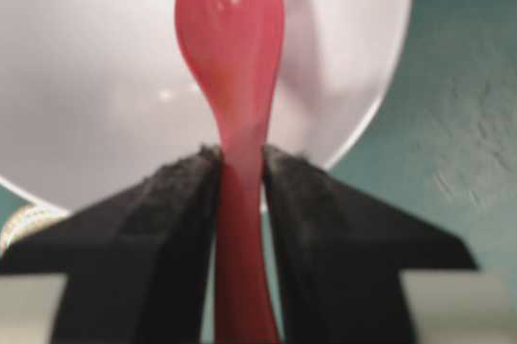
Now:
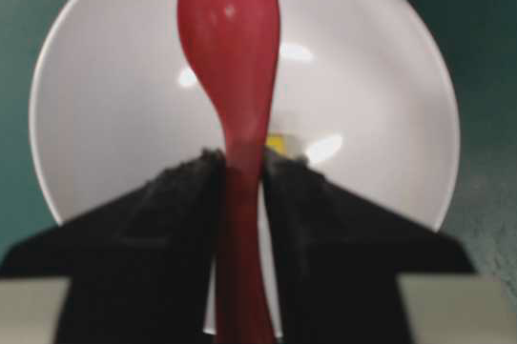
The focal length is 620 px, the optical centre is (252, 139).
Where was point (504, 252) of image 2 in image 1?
[490, 117]
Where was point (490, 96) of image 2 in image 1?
out of view
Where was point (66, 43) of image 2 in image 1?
out of view
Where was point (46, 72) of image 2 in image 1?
out of view
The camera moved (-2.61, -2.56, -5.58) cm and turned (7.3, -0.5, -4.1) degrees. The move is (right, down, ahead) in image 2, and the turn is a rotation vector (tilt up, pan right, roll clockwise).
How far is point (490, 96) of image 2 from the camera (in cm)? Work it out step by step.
Match in image 1: out of view, so can't triangulate
Estimated depth ≈ 27.3 cm
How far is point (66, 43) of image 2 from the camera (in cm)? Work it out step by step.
Match in image 1: out of view, so can't triangulate
Estimated depth ≈ 22.3 cm
